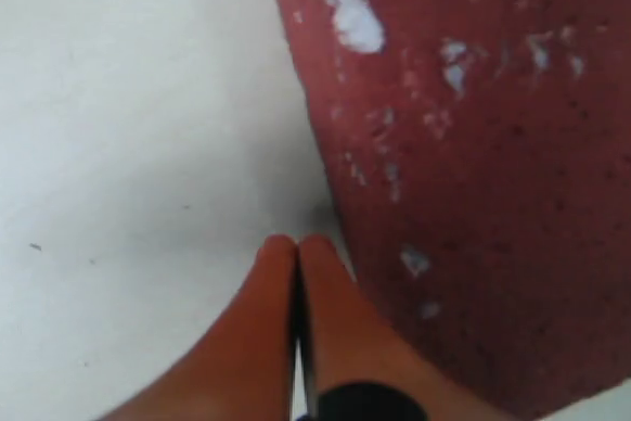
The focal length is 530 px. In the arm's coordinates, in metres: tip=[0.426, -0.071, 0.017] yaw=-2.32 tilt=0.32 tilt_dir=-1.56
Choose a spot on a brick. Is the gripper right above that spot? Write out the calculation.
Brick: at (466, 117)
Going straight down, the gripper lands at: (274, 241)
Gap right in the picture ≈ 0.025 m
Gap up in the picture ≈ 0.039 m
Picture right, in the arm's axes = (cos(yaw), sin(yaw)) = (cos(-2.32), sin(-2.32)) = (-0.681, -0.732)
Picture up, in the arm's axes = (-sin(yaw), cos(yaw)) = (0.732, -0.681)
Move = gap right * picture right + gap up * picture up = 0.025 * (-0.681, -0.732) + 0.039 * (0.732, -0.681) = (0.012, -0.045) m
New position = tip + move = (0.426, -0.071) + (0.012, -0.045) = (0.438, -0.116) m
Distance to move = sqrt(0.012^2 + (-0.045)^2) = 0.047 m
Lined up (within 0.02 m)? 0.047 >= 0.02, so no
